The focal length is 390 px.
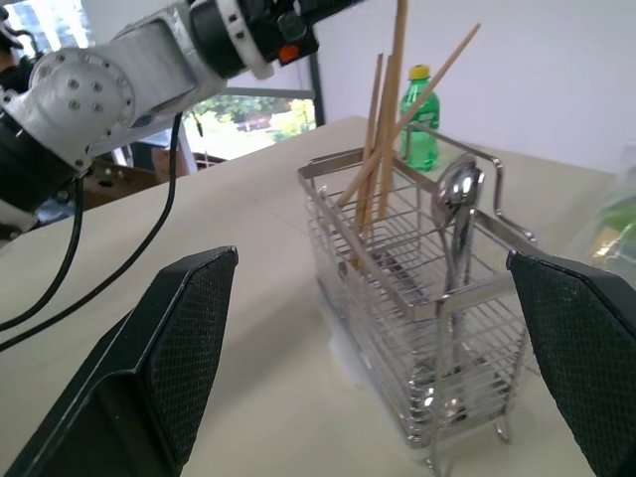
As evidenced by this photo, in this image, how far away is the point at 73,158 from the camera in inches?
9.31

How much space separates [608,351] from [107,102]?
0.846ft

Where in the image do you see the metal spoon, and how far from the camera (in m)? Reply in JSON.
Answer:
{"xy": [457, 215], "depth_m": 0.234}

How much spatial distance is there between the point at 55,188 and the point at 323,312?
249 millimetres

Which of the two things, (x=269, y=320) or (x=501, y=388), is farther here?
(x=269, y=320)

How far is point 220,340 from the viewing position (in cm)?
8.8

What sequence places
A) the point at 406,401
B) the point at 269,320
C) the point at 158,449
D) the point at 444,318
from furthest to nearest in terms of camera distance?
the point at 269,320, the point at 406,401, the point at 444,318, the point at 158,449

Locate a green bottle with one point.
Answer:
[420, 117]

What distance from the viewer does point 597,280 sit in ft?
0.235

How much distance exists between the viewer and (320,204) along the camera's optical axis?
11.59 inches

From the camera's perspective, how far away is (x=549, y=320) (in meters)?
0.083

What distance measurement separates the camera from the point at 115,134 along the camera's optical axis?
243 millimetres

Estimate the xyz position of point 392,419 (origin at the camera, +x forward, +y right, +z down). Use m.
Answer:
(0.285, 0.057, 0.133)

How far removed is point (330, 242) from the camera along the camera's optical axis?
0.328 metres

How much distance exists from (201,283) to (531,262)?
0.074 m

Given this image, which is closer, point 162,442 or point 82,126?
point 162,442

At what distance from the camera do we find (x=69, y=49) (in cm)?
21.8

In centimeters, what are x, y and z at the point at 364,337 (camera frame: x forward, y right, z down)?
(31.6, 4.1, 8.0)

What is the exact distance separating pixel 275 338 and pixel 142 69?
9.66 inches
